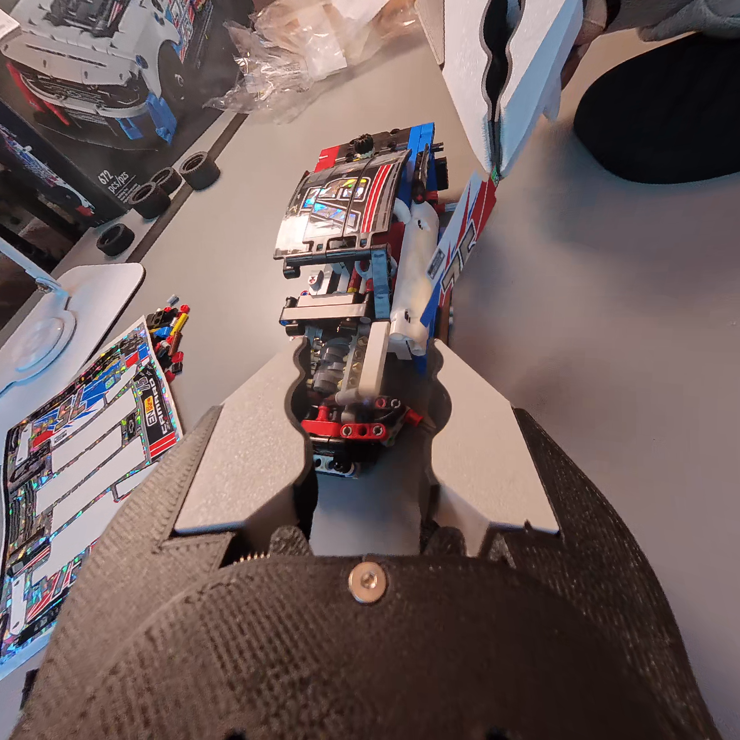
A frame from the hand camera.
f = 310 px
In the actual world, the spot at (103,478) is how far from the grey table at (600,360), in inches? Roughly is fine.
13
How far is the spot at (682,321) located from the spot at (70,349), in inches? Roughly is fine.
19
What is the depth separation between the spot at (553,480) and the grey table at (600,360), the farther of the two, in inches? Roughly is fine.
4
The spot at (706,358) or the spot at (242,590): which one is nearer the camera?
spot at (242,590)
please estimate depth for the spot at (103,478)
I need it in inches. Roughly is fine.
9
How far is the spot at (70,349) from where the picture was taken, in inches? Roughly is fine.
12
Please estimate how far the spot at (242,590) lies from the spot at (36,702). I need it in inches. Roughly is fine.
1
